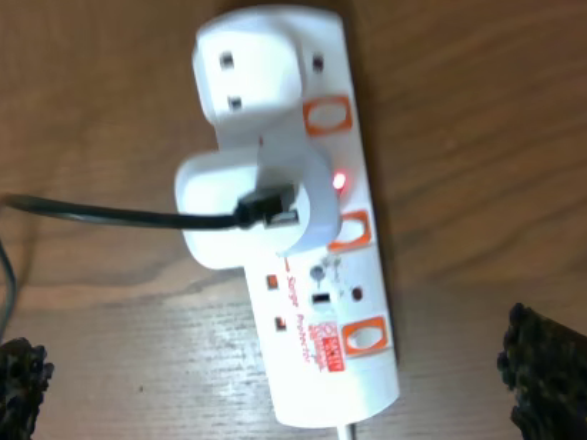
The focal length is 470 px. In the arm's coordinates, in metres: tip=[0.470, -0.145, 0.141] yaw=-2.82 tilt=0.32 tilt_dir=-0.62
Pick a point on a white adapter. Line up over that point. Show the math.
White adapter: pixel (272, 60)
Where the gripper would land: (299, 240)
Gap right in the picture ≈ -0.017 m
Gap up in the picture ≈ 0.073 m
Picture right, in the arm's axes = (cos(yaw), sin(yaw)) = (cos(-2.82), sin(-2.82)) = (-0.949, -0.316)
Picture up, in the arm's axes = (-sin(yaw), cos(yaw)) = (0.316, -0.949)
Move = gap right × picture right + gap up × picture up = -0.017 × (-0.949, -0.316) + 0.073 × (0.316, -0.949) = (0.039, -0.064) m
Goal = tip + move = (0.470, -0.145) + (0.039, -0.064) = (0.509, -0.209) m
Length of the move = √(0.039² + (-0.064)²) = 0.075 m
Lined up before moving (within 0.02 m)? 0.075 ≥ 0.02, so no
